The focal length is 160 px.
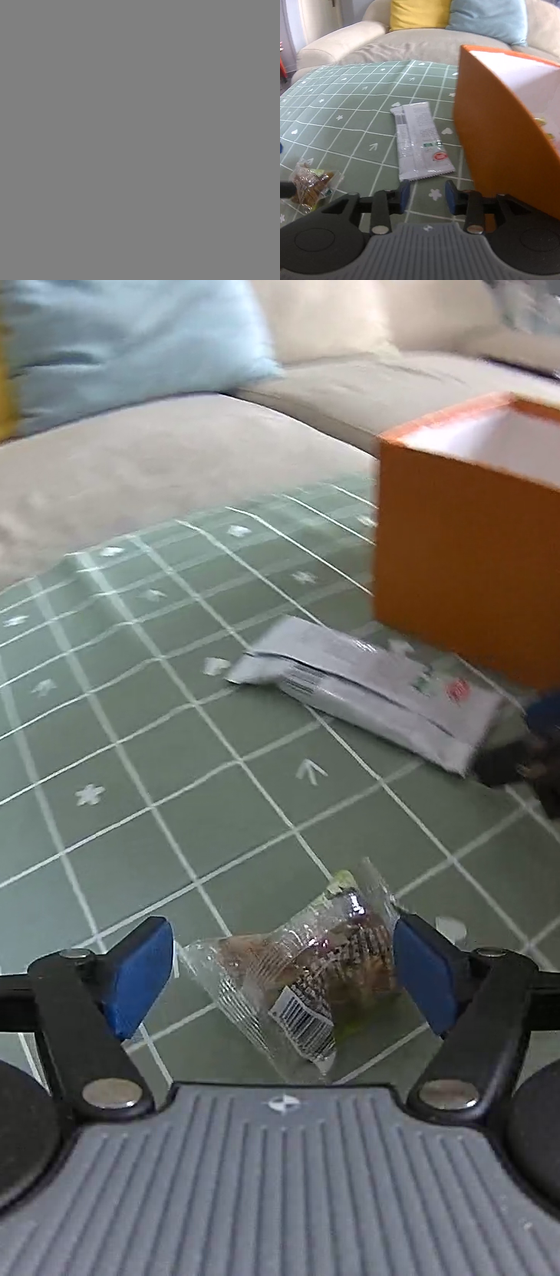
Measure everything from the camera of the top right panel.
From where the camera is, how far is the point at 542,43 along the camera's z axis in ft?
1.956

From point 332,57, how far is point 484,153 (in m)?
0.696

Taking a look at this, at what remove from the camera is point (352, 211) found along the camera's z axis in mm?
69

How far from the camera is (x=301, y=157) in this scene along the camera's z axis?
8.06 inches

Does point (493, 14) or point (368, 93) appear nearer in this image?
point (368, 93)

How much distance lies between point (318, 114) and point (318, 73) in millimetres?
287

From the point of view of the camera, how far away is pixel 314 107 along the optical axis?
0.294 meters

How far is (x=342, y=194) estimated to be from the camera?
6.56 inches

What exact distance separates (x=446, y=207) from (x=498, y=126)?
0.312 ft

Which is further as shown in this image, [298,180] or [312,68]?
[312,68]

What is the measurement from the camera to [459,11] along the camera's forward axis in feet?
2.106

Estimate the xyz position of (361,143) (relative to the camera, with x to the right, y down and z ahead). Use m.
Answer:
(-0.083, 0.005, 0.218)

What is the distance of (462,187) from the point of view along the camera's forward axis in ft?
0.551

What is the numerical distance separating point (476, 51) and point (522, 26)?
2.578ft

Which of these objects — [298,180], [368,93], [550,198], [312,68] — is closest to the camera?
[550,198]

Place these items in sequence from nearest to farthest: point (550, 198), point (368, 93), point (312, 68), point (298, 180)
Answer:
point (550, 198) → point (298, 180) → point (368, 93) → point (312, 68)

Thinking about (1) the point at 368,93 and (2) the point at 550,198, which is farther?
(1) the point at 368,93

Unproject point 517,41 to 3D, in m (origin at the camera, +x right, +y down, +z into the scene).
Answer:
(0.489, -0.511, 0.597)

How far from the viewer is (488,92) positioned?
0.119 m

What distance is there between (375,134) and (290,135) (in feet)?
0.620

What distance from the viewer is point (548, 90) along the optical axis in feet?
0.662

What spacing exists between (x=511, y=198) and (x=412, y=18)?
1.009 metres

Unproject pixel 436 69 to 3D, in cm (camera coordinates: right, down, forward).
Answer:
(3.9, -17.3, 37.1)
